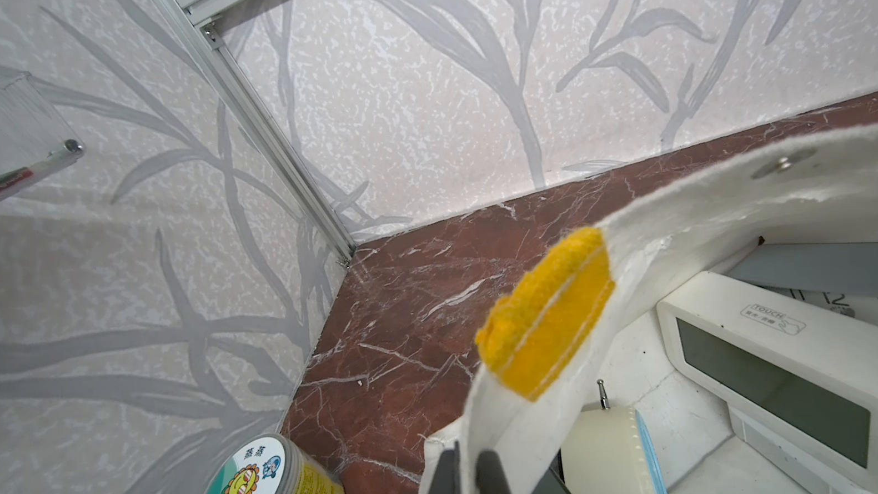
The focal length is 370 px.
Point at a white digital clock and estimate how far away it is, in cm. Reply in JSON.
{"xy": [849, 387], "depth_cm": 18.2}
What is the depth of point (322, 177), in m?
0.658
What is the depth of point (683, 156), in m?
0.542
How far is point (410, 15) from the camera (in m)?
0.506
